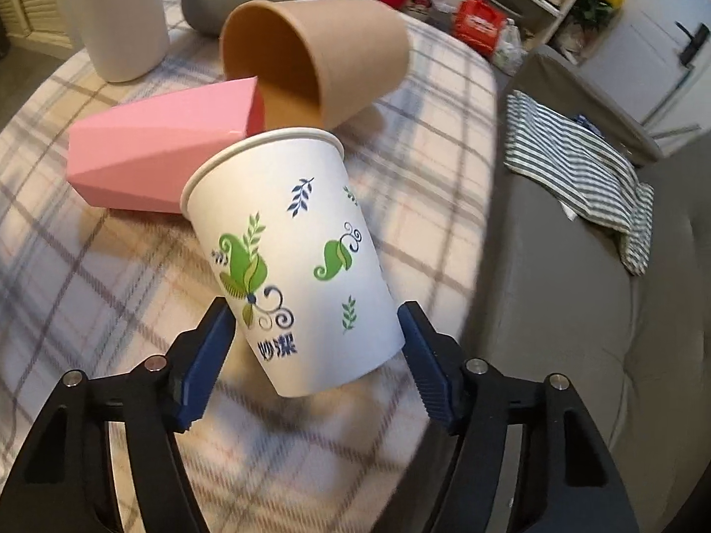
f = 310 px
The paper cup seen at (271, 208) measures 2.2 inches across.
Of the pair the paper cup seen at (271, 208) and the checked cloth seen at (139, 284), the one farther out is the checked cloth.
